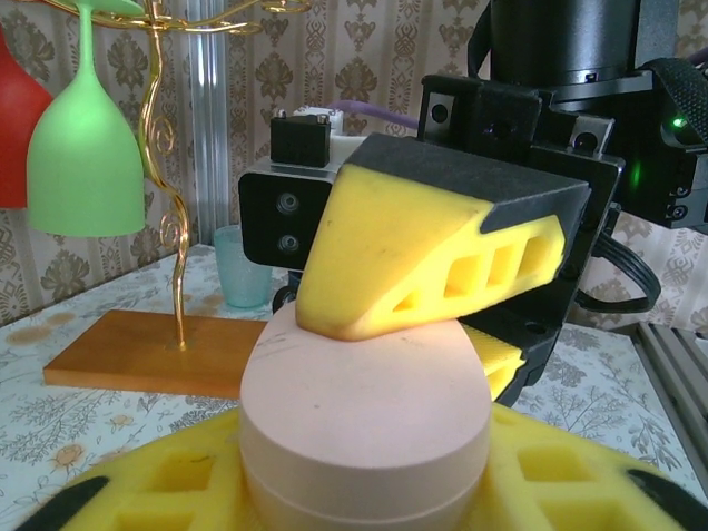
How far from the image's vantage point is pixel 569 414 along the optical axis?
0.424 metres

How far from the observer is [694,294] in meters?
0.592

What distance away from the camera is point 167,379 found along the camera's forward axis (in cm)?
40.6

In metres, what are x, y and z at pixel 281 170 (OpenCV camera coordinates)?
(-0.028, -0.036, 0.167)

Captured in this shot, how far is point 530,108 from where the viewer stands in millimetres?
119

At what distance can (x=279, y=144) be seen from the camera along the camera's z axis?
171mm

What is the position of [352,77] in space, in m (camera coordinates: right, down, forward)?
(-0.003, -0.287, 0.661)

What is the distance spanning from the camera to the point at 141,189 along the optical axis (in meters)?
0.358

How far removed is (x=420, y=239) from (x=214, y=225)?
783 mm

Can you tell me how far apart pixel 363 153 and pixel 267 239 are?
0.085 metres

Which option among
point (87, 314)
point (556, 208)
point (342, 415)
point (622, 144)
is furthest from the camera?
point (87, 314)

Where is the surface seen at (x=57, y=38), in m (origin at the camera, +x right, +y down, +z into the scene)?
(-0.346, -0.265, 0.505)

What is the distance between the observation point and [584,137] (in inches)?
4.81

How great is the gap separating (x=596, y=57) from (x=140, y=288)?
598 mm

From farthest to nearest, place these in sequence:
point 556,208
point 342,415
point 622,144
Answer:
point 622,144
point 556,208
point 342,415

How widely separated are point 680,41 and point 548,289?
58.5 cm

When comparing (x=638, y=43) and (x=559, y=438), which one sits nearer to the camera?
(x=559, y=438)

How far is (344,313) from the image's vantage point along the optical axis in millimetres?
77

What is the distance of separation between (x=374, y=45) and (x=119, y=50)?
35.2 centimetres

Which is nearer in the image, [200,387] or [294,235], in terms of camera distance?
[294,235]

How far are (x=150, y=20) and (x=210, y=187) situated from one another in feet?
1.520

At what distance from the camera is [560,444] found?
0.067 m

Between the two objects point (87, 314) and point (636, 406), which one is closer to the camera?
point (636, 406)
